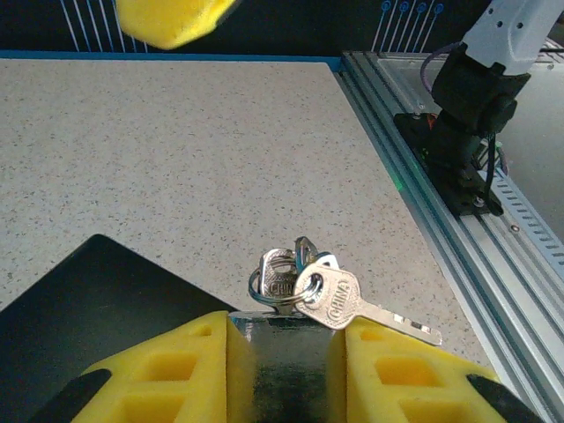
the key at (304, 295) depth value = 3.2 inches
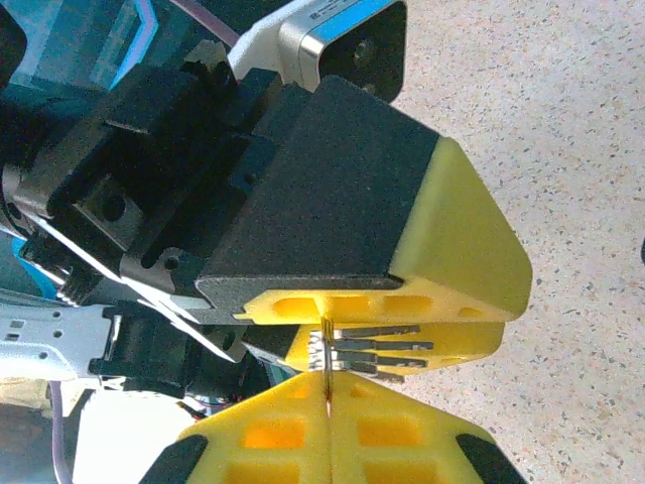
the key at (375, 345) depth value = 4.0 inches
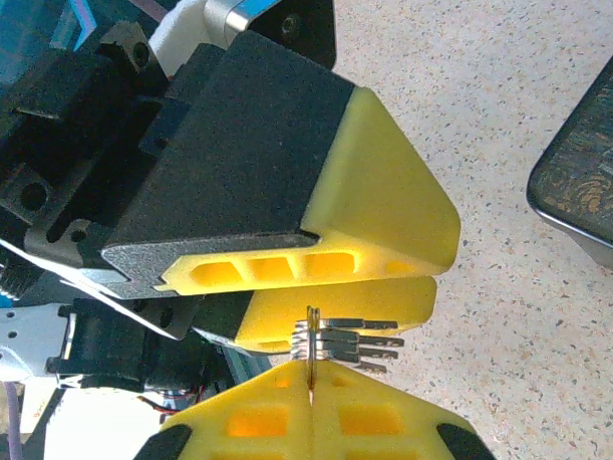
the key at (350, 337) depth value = 4.0 inches
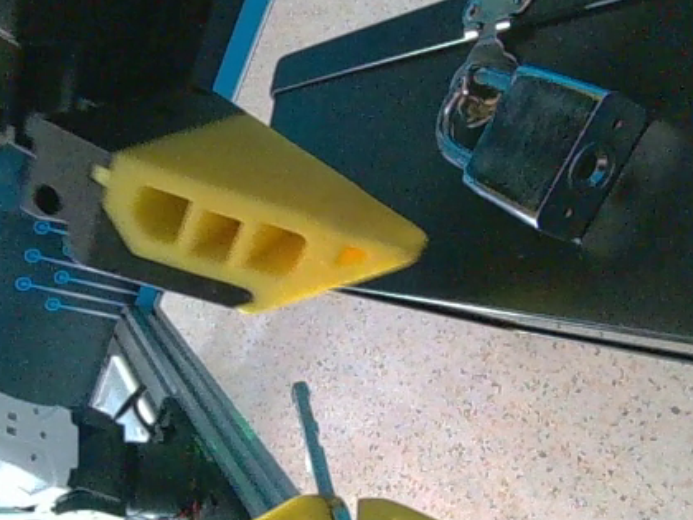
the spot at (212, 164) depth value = 5.1 inches
